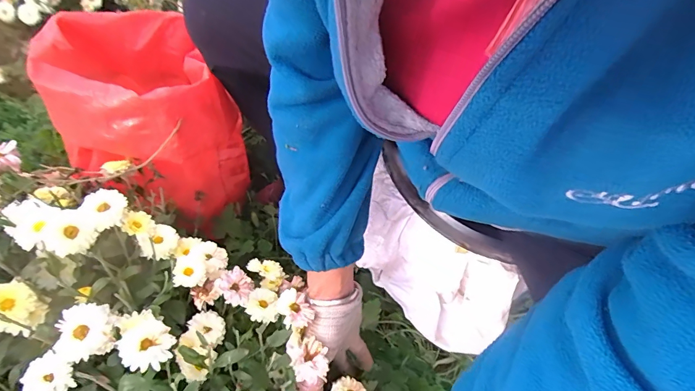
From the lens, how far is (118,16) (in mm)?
615

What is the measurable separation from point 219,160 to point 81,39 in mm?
271

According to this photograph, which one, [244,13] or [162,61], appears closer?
[244,13]

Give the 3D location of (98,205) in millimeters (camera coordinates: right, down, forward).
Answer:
(-237, 9, 354)

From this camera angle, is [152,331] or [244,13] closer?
[152,331]

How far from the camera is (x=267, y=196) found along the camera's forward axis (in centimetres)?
88.0

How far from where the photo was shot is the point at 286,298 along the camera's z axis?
0.40 metres

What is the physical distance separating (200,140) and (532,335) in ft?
1.47

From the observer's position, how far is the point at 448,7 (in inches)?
6.96

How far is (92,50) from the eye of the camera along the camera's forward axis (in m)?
0.58

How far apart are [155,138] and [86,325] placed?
254 millimetres

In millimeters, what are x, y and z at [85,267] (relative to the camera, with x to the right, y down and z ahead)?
(-288, 80, 407)

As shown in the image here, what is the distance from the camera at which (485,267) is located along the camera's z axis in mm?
443

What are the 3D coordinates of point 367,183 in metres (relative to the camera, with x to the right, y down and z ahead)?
(0.018, -0.012, 0.373)

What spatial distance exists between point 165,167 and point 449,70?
0.50 metres

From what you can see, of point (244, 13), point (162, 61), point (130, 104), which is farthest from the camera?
point (162, 61)

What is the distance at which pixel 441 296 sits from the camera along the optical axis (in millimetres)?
479

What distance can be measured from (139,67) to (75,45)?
4.43 inches

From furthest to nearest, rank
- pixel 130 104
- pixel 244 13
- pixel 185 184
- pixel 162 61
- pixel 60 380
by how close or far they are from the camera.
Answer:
pixel 162 61 → pixel 185 184 → pixel 244 13 → pixel 130 104 → pixel 60 380

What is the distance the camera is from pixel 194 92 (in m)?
0.49

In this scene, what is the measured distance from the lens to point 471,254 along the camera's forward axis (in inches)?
17.61

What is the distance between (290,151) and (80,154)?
388mm

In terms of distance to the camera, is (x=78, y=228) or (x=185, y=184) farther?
(x=185, y=184)
